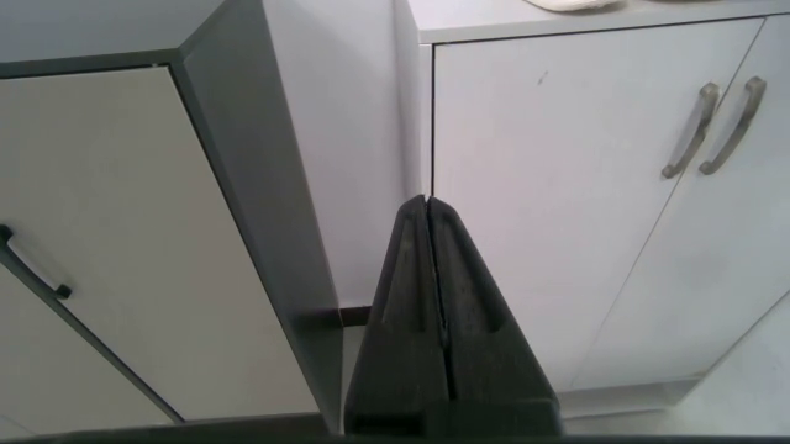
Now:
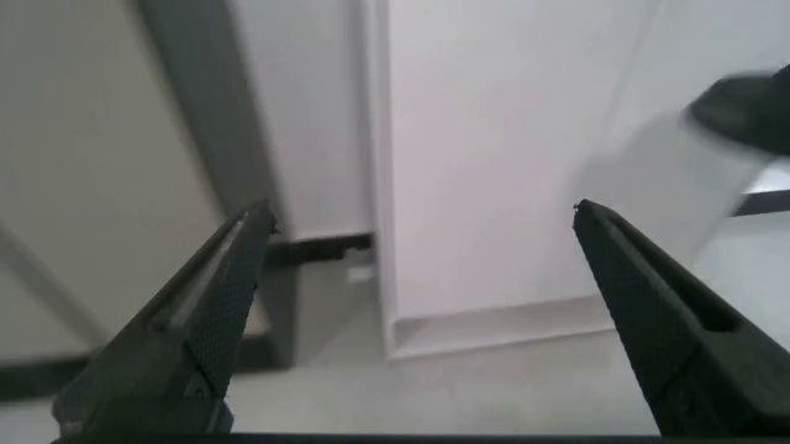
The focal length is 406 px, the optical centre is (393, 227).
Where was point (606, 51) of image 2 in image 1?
[627, 221]
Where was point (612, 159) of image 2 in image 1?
[636, 290]
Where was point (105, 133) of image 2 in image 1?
[205, 283]
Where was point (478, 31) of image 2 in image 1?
[514, 214]
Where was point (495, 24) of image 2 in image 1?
[529, 209]
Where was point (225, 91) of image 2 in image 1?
[292, 218]
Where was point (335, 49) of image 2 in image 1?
[383, 164]
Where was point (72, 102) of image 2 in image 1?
[184, 265]
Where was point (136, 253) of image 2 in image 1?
[217, 358]
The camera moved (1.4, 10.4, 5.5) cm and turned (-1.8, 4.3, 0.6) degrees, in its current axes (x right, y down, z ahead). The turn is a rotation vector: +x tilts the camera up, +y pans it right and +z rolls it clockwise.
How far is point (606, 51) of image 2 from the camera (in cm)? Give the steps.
Same point in image 1: (627, 221)
Lens distortion: small
With the camera's turn undone = (627, 221) rotated by (1.8, -4.3, -0.6) degrees = (588, 207)
Disparity in y = 207 − 51 = 156 px
Pixels from centre = 207 − 227 = -20 px
Depth = (focal length × move down − pixels from centre × move ahead) ÷ disparity = (406 × 10.4 − (-20) × 5.5) ÷ 156 = (4222.4 − (-110)) ÷ 156 = 4332.4 ÷ 156 = 27.8 cm
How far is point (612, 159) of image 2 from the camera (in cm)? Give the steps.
Same point in image 1: (636, 290)
Lens distortion: small
With the camera's turn undone = (636, 290) rotated by (1.8, -4.3, -0.6) degrees = (596, 272)
Disparity in y = 272 − 159 = 113 px
Pixels from centre = 272 − 227 = 45 px
Depth = (focal length × move down − pixels from centre × move ahead) ÷ disparity = (406 × 10.4 − 45 × 5.5) ÷ 113 = (4222.4 − 247.5) ÷ 113 = 3974.9 ÷ 113 = 35.2 cm
